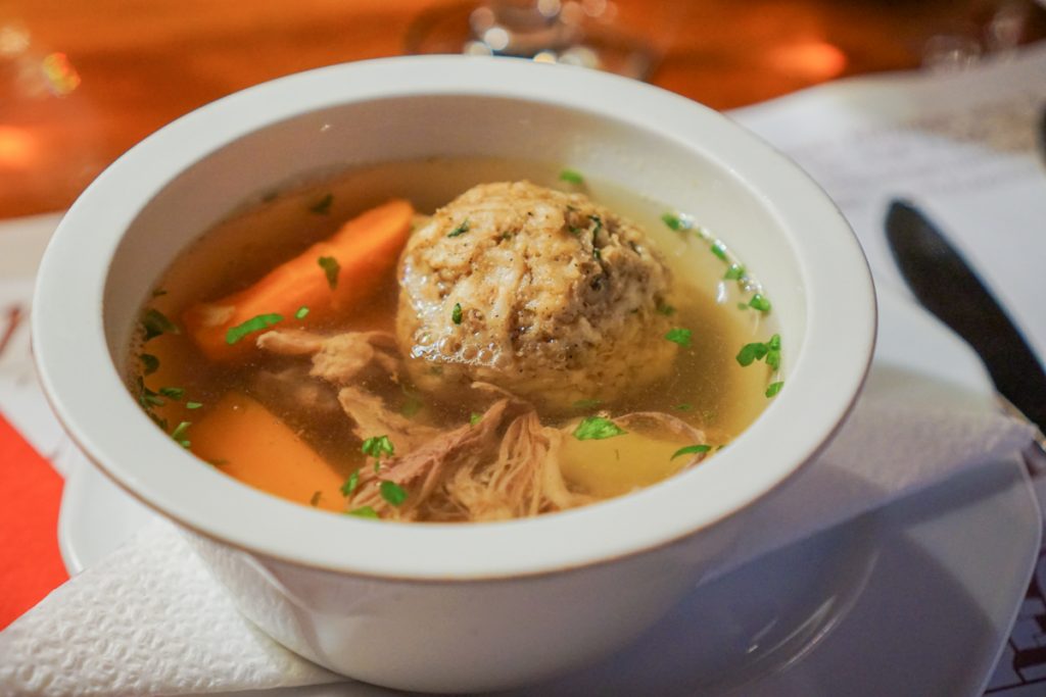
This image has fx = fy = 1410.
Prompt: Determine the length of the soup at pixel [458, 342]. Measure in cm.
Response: ~12.9 cm

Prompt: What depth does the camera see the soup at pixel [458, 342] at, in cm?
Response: ~27.7 cm

